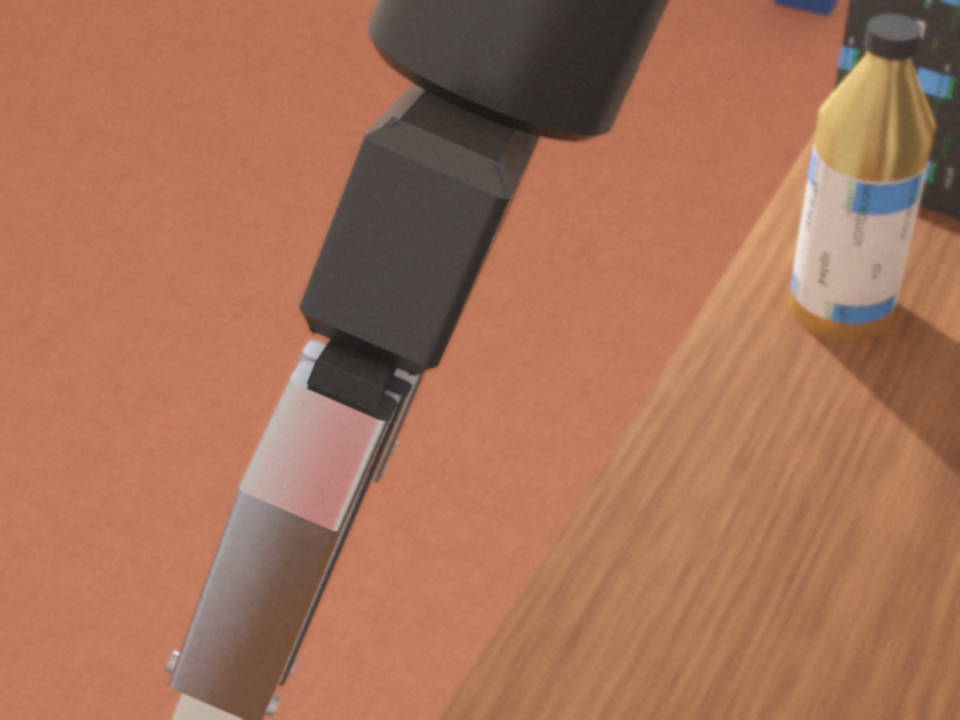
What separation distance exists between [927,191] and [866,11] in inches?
5.46

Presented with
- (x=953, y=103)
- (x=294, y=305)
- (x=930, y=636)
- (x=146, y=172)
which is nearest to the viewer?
(x=930, y=636)

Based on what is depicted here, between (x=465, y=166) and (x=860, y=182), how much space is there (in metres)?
0.67

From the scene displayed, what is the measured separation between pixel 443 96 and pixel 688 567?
580 mm

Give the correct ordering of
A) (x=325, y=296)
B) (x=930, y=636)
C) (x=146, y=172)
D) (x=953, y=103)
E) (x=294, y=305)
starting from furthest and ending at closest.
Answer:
(x=146, y=172)
(x=294, y=305)
(x=953, y=103)
(x=930, y=636)
(x=325, y=296)

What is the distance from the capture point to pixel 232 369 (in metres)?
2.23

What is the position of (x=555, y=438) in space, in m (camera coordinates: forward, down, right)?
(2.116, 0.108, 0.104)

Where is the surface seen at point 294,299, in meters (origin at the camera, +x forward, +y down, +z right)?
(2.347, -0.092, -0.283)

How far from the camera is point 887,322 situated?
0.99m

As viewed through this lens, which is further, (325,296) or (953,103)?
(953,103)

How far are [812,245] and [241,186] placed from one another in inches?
68.35

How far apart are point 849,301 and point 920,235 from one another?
0.14 m

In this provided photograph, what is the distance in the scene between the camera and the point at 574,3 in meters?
0.29

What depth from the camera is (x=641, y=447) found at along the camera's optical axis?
91.8cm

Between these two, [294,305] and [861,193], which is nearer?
[861,193]

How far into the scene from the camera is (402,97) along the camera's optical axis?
0.31 meters

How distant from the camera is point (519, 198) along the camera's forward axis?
2.54 metres

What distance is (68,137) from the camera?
2.69 meters

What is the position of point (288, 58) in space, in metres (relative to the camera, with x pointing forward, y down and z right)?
(2.884, -0.564, -0.358)

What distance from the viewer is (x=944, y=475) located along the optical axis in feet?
2.95

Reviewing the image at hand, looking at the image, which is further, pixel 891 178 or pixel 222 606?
pixel 891 178

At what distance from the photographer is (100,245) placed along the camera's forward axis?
2.45m

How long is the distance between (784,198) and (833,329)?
0.16m
